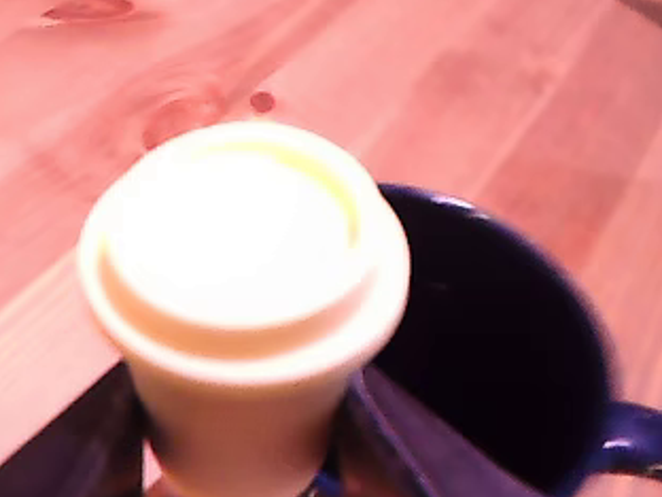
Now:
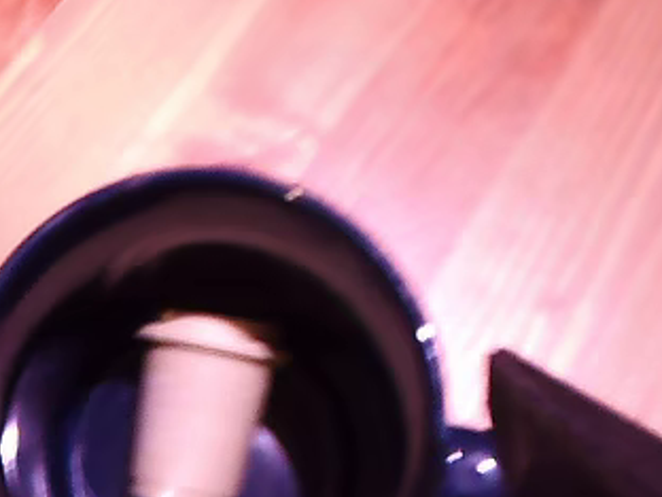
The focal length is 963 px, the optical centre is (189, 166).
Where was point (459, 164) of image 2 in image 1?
hidden
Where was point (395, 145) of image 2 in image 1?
hidden
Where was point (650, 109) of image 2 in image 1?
out of view
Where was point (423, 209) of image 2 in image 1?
hidden
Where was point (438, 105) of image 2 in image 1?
hidden
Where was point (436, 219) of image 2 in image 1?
hidden
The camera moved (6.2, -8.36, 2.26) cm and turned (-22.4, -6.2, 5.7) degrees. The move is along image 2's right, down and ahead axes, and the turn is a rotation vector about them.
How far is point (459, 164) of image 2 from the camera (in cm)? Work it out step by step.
In image 1: hidden, so can't triangulate
Estimated depth ~ 27.5 cm
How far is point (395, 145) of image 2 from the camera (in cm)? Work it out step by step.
In image 1: hidden, so can't triangulate
Estimated depth ~ 27.7 cm
